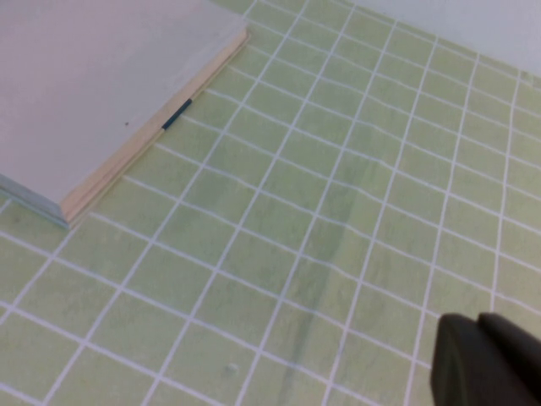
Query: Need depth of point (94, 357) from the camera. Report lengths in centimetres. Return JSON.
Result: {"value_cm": 30}
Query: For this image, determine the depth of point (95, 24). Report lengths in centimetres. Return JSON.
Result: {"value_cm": 42}
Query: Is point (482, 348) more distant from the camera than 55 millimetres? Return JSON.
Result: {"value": true}
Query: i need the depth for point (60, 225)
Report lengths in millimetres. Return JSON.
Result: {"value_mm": 338}
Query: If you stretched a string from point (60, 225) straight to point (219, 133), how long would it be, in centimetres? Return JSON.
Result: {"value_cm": 14}
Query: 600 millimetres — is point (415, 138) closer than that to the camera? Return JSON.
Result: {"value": true}
